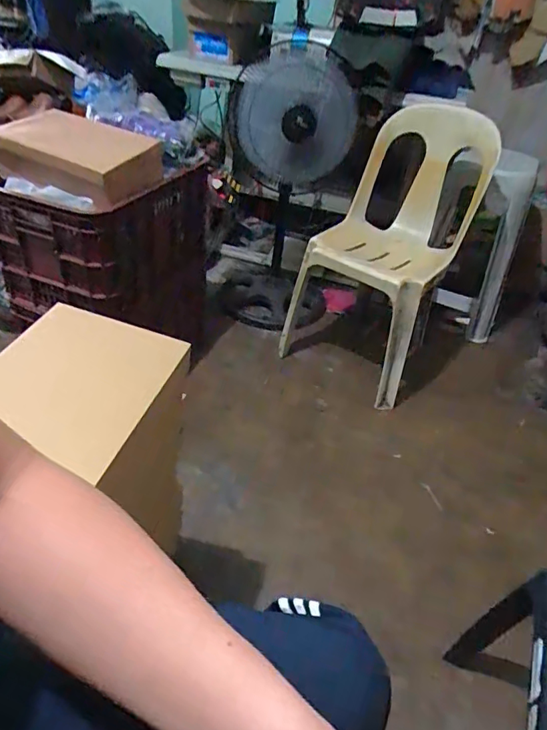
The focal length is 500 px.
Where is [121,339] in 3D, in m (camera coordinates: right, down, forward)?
(-0.329, -0.055, 1.078)

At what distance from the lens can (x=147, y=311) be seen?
1.121 m

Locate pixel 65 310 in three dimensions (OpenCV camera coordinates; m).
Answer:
(-0.448, -0.117, 1.075)

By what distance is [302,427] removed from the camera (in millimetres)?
1497

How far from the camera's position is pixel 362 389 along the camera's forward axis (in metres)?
1.592

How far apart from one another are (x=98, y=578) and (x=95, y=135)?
3.722 feet

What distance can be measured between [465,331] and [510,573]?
971mm

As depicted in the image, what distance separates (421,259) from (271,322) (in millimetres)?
610

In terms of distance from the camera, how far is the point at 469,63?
6.066ft

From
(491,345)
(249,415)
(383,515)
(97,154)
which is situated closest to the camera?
(97,154)

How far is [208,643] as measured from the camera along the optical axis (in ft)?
0.928

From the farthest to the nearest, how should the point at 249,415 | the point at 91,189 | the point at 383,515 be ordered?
the point at 249,415
the point at 383,515
the point at 91,189

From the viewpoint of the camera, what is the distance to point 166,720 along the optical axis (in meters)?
0.279

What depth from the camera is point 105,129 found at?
1164 mm

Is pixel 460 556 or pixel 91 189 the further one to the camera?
pixel 460 556

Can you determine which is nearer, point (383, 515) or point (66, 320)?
point (66, 320)

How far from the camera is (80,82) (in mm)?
1666

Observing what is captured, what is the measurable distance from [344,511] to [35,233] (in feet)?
3.214

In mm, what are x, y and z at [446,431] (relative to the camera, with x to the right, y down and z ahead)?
(521, 199, 1502)

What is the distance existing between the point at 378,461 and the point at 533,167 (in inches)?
41.81

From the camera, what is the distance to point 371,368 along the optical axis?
5.562ft

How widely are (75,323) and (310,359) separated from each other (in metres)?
0.854

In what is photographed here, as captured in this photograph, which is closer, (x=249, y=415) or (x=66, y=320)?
(x=66, y=320)
